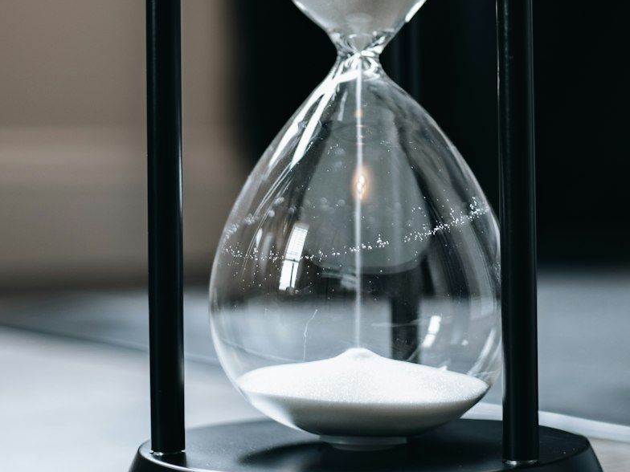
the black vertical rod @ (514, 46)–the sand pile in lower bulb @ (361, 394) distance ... 9.6 cm
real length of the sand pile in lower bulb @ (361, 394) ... 6.1 cm
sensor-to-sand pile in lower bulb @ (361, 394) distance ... 54.5 cm
